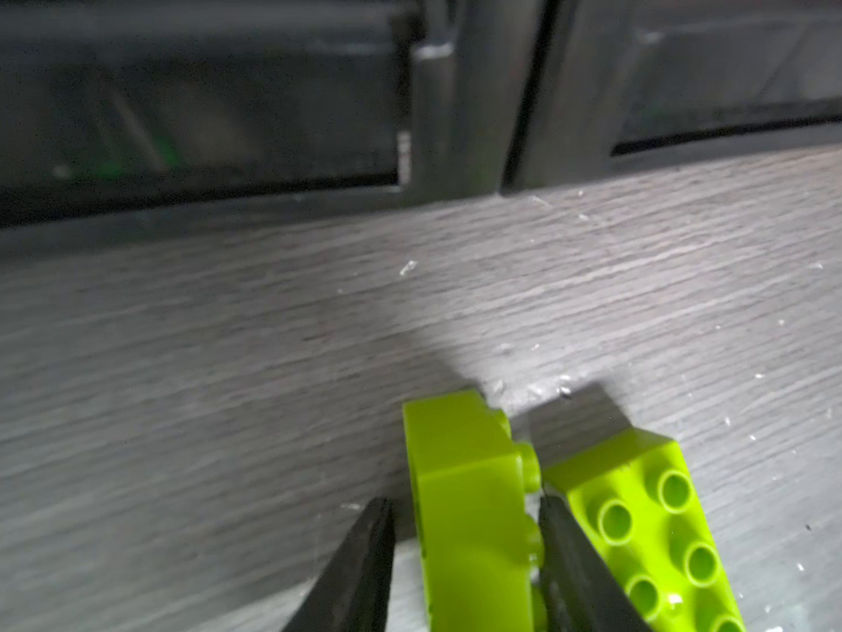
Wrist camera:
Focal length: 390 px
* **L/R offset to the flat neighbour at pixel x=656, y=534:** 2 in to the right
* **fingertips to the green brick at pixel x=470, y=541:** 1 in
